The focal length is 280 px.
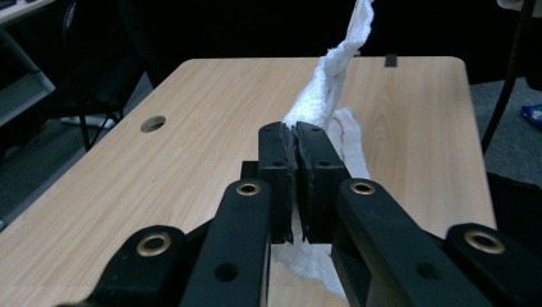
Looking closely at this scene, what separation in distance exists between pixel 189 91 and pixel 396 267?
0.595 meters

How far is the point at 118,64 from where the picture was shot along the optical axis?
133.6cm

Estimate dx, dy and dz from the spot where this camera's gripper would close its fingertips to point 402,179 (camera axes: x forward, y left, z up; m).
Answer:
(0.221, -0.147, -0.029)

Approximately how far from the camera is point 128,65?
1.311 m

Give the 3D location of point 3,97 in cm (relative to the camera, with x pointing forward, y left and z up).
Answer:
(161.1, 156.5, 32.7)

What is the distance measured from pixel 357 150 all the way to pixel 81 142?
76.06 inches

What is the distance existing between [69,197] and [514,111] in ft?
5.497

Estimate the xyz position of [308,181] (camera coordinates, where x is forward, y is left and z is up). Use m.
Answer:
(0.085, -0.011, -0.008)

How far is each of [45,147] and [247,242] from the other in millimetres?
2294

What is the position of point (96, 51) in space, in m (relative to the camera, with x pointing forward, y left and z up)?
(1.333, 0.846, 0.494)

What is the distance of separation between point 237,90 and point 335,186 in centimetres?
50.0

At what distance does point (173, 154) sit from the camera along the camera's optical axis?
451mm

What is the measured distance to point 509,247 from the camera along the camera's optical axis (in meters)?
0.057

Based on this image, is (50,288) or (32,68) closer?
(50,288)

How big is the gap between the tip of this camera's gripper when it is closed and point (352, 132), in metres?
0.298

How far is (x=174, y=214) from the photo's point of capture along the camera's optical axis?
362mm

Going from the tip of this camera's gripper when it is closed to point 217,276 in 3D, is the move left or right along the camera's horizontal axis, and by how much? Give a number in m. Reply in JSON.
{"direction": "left", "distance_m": 0.020}

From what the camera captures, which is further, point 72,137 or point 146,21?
point 72,137

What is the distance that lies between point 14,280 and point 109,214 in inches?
4.78

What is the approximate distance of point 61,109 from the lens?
1163mm

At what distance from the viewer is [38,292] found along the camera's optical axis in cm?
31.9

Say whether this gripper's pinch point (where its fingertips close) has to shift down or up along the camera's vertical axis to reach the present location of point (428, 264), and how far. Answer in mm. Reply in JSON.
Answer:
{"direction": "down", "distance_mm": 19}

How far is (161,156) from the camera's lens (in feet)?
1.488

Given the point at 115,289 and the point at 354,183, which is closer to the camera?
the point at 115,289

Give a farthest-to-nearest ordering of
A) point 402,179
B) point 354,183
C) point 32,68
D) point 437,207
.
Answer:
point 32,68
point 402,179
point 437,207
point 354,183

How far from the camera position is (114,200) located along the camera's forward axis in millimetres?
404

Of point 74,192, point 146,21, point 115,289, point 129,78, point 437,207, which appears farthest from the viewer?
point 129,78
